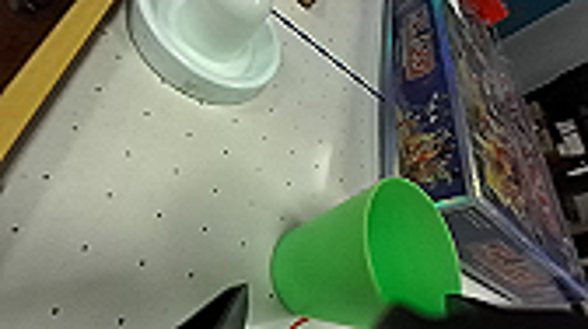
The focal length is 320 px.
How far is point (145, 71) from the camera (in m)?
0.188
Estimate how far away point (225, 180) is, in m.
0.197
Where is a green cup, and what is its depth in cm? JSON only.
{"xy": [365, 260], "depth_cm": 12.8}
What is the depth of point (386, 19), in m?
0.426
